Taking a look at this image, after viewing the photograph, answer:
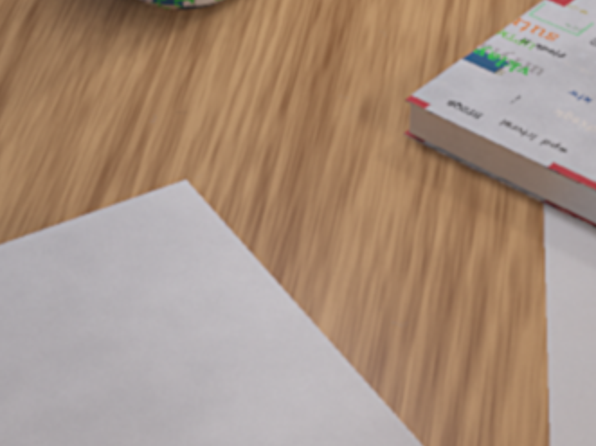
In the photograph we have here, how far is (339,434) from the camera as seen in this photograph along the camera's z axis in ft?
2.048

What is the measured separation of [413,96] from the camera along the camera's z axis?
2.688ft

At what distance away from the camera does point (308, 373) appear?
2.123 ft

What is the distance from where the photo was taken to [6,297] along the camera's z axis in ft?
2.220

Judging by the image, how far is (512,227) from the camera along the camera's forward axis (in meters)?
0.780

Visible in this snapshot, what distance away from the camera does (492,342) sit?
0.724 metres
